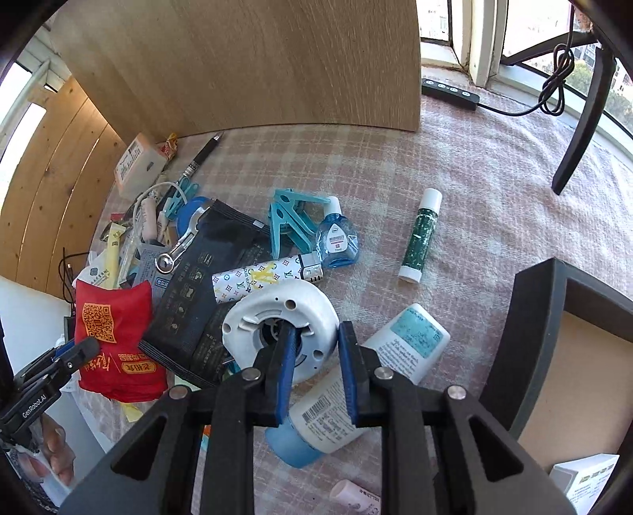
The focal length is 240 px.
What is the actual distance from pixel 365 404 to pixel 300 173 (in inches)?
7.55

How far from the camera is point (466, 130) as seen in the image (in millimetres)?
173

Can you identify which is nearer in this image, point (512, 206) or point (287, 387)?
point (287, 387)

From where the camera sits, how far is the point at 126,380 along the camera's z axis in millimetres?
154

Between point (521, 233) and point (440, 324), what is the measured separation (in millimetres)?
100

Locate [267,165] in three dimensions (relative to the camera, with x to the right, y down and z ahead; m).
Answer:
(-0.050, -0.097, 0.224)

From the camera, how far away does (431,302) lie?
0.15 m

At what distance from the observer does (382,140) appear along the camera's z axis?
7.64 inches

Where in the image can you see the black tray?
[530, 317]

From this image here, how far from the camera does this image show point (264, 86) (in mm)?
187

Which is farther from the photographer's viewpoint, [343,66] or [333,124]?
[333,124]

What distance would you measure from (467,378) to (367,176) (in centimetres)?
17.3

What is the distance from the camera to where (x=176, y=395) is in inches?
2.37

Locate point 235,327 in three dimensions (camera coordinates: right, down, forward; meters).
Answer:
(-0.042, 0.032, 0.116)

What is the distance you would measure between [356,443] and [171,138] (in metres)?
0.42

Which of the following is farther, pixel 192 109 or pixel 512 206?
pixel 192 109

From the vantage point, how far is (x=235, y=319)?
11.6 centimetres

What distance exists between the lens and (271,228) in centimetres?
18.8
